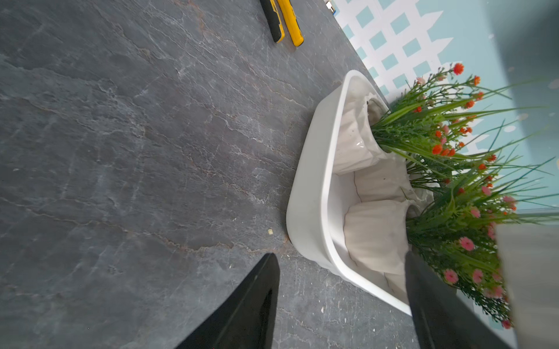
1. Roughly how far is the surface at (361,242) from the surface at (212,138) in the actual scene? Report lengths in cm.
~22.4 cm.
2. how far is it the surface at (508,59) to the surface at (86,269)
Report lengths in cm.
~73.3 cm.
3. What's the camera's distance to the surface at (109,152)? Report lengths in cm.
~13.4 cm.
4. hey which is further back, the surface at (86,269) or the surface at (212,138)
The surface at (212,138).
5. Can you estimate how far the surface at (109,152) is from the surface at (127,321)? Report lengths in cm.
~10.5 cm.
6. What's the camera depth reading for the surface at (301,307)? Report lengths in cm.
~24.0 cm.
